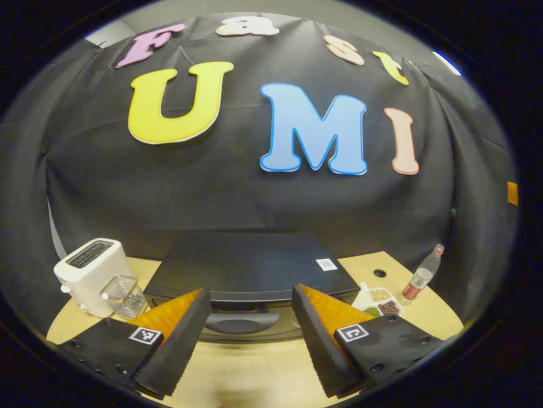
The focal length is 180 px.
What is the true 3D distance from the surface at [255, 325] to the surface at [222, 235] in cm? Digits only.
26.5
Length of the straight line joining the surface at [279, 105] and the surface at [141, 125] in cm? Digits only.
42.6
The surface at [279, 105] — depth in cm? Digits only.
46.2
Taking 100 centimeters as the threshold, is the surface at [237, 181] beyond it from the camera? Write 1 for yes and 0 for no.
0
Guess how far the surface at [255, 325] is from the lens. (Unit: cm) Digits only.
18.7
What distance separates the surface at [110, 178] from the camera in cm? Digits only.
41.3
